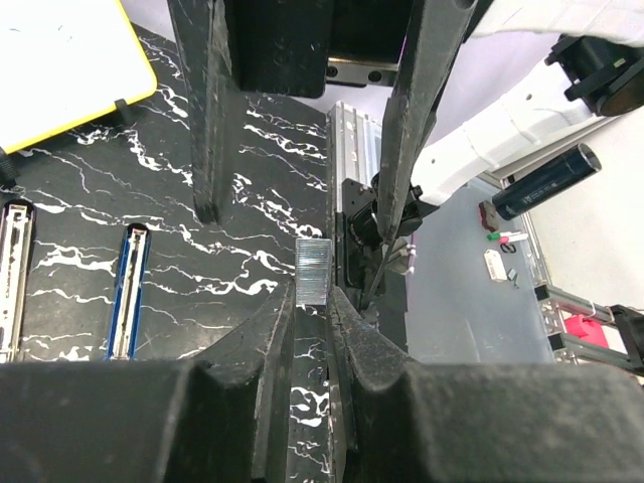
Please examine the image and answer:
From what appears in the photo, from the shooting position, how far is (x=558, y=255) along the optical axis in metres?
1.12

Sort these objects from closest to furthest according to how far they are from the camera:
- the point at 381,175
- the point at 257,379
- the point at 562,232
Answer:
the point at 257,379 → the point at 381,175 → the point at 562,232

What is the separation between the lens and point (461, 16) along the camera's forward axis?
0.388 feet

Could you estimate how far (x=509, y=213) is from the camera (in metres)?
0.86

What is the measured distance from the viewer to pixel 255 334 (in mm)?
93

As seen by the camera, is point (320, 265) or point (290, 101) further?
point (290, 101)

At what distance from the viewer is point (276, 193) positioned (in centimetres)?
57.8

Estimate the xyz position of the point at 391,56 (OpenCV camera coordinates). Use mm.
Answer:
(33, -80, 168)

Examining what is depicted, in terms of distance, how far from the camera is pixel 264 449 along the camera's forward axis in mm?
64

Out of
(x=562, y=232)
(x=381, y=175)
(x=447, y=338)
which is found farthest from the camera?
(x=562, y=232)

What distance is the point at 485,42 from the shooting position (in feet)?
2.16

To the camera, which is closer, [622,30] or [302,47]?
[302,47]

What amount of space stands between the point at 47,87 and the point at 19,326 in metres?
0.25

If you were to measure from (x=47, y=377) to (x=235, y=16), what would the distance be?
0.463 ft

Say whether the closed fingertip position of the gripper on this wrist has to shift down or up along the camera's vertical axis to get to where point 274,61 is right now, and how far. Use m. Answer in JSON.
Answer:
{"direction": "up", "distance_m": 0.095}

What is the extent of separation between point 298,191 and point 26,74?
1.151 feet

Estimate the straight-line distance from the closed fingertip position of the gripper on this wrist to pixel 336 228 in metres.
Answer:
0.45

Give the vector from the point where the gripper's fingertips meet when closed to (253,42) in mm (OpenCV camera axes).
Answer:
(-23, -99, 8)

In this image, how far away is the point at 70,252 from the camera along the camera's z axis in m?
0.40

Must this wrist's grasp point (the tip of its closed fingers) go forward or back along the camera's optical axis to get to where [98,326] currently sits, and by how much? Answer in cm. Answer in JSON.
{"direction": "forward", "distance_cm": 22.9}

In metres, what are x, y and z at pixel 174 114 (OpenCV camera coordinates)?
(-0.195, -0.180, 0.547)

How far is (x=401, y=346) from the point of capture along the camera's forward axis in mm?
567

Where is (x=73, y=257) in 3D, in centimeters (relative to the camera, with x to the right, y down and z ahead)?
(-24.3, 1.3, 39.5)

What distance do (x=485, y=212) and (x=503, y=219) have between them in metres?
0.07

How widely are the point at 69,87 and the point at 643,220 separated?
1217 millimetres

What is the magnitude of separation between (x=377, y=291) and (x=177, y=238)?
29.3 cm

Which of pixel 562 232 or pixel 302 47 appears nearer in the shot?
pixel 302 47
